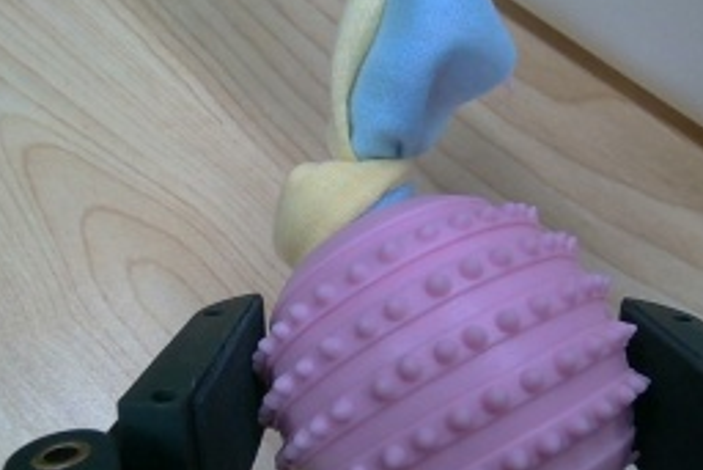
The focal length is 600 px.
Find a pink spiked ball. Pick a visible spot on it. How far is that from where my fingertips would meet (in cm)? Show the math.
Where the fingertips would meet: pixel (438, 353), depth ≈ 11.2 cm
Pink spiked ball: pixel (451, 377), depth ≈ 7.4 cm
Ahead = object depth − fingertip depth = 7.4 − 11.2 = -3.8 cm
Right of the fingertips ≈ -0.1 cm
Down from the fingertips ≈ 0.1 cm
Distance = √(ahead² + right² + down²) = √((-3.8)² + (-0.1)² + 0.1²) = 3.8 cm
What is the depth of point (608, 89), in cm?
16.8
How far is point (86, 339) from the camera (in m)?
0.15
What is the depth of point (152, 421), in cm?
6.8
